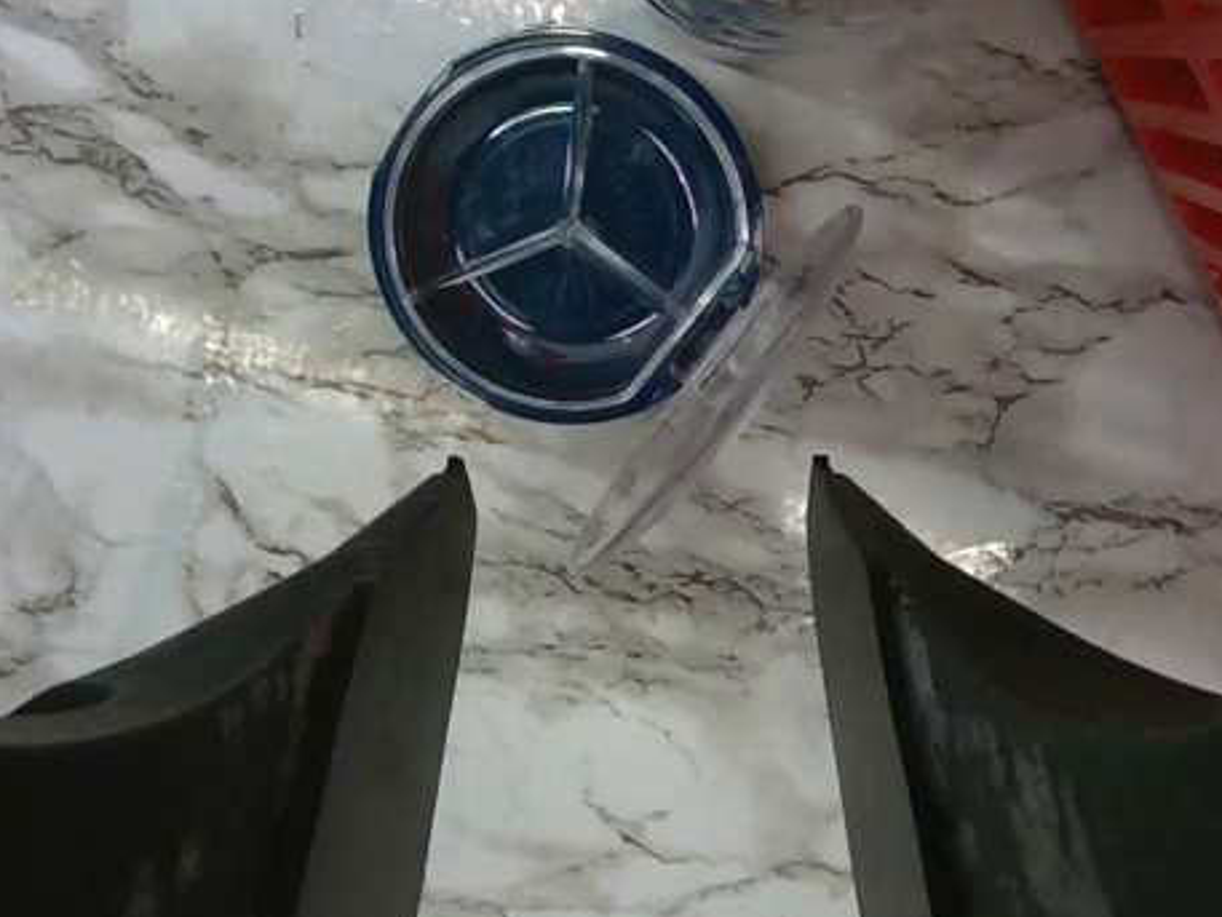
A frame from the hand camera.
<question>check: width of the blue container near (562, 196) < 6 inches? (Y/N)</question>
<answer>Y</answer>
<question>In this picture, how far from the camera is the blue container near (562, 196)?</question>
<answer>20.6 centimeters</answer>
